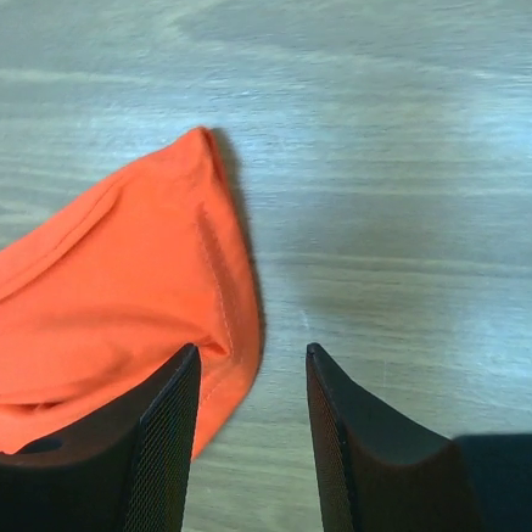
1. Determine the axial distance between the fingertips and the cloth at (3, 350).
About 1.6 inches
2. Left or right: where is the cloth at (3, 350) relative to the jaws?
Left
